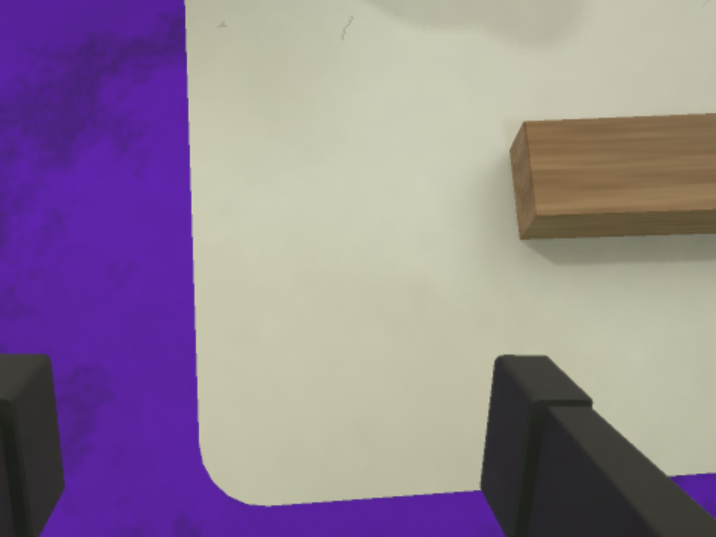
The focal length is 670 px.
For this frame, decide whether the end effector is aligned with the surface at 513,107 to within 0.04 metres.
Answer:
nope
How far is the block @ 670,175 in front of your fingers, counting only the direction they point? I need it in m. Just the number.
Answer:
0.068
I'm aiming for the block @ 670,175: left or right from here?
Answer:
right
How far away from the viewer does the surface at 513,107 sit? I need it in m. Just the number.
Answer:
0.194
